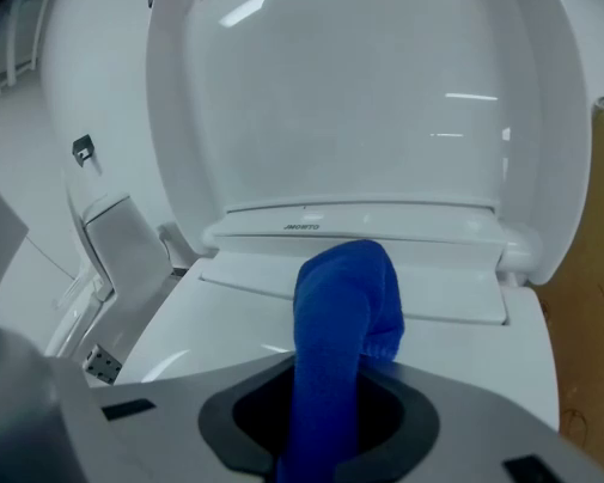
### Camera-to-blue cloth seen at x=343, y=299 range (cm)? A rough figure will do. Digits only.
8

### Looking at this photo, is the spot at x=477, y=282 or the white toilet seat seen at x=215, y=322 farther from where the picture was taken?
white toilet seat seen at x=215, y=322

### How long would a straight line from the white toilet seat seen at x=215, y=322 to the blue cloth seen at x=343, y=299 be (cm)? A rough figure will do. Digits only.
13

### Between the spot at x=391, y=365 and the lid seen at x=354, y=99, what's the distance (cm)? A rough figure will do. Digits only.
19

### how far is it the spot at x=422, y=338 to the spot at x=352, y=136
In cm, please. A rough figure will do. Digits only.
16

